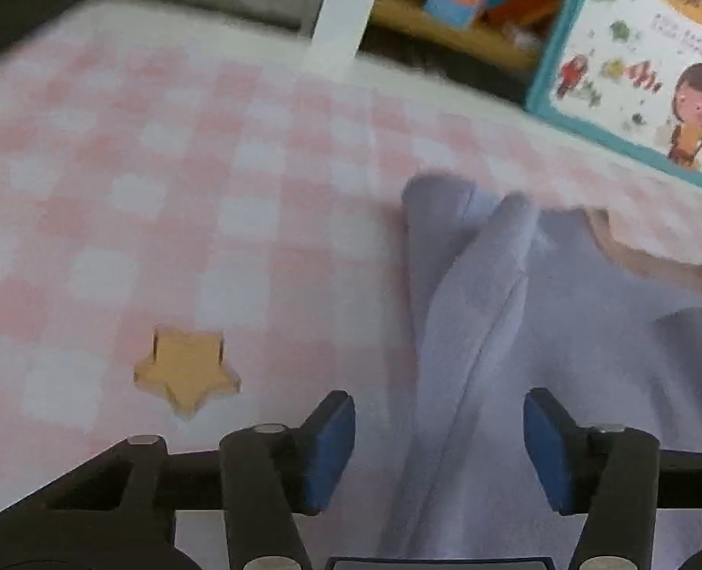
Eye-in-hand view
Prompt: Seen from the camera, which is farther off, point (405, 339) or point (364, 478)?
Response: point (405, 339)

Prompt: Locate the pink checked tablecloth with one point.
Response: (134, 164)

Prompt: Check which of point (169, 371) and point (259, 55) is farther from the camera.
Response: point (259, 55)

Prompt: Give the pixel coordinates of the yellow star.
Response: (186, 369)

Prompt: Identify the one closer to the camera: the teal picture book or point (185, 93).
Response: point (185, 93)

